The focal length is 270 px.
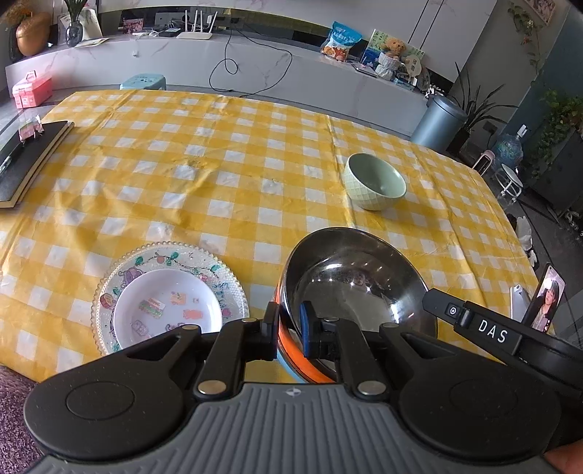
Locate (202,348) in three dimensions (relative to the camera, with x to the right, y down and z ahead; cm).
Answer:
(-3.1, 3.6, 8.6)

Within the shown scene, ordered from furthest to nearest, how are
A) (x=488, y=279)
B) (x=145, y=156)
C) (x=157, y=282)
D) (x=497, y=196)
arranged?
(x=497, y=196) > (x=488, y=279) > (x=145, y=156) > (x=157, y=282)

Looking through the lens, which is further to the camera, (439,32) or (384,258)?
(439,32)

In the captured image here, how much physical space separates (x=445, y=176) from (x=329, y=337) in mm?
614

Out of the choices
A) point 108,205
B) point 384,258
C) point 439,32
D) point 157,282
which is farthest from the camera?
point 439,32

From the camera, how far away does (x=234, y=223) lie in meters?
0.319

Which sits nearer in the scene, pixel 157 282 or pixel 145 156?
pixel 157 282

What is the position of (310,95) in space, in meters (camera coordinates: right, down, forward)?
(0.110, -0.868, 1.434)

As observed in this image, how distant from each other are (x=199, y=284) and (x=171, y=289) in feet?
0.092

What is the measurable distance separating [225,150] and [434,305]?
14.21 inches

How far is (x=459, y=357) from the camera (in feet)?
0.213

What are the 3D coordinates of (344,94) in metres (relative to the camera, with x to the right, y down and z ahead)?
(0.309, -0.886, 1.436)

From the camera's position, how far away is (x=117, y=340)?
0.620 feet

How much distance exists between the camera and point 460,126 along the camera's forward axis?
132.3cm

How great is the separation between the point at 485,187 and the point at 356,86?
1092mm

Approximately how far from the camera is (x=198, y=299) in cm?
23.5

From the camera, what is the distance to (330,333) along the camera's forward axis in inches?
4.14

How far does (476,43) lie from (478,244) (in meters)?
1.891

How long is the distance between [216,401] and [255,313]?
20.9 centimetres

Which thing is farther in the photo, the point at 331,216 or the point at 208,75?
the point at 208,75

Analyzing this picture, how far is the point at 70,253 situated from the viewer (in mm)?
231

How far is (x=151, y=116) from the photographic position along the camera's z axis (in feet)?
1.355

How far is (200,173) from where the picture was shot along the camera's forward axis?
1.165ft
